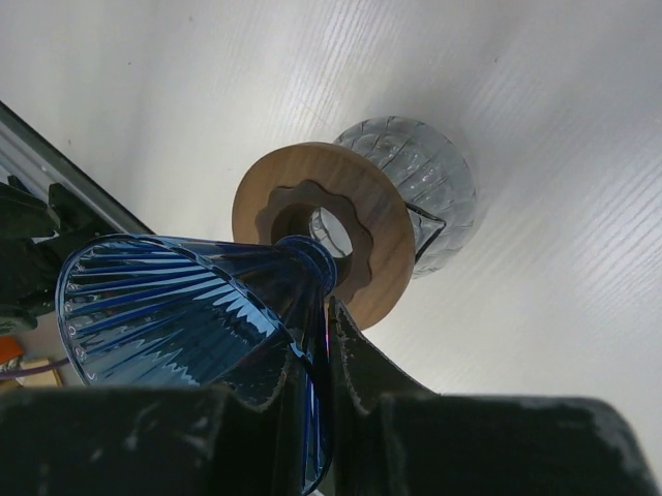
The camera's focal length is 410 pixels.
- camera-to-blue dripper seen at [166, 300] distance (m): 0.143
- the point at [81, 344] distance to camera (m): 0.131
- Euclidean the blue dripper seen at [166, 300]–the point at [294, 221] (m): 0.085
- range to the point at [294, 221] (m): 0.212
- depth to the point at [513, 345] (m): 0.283
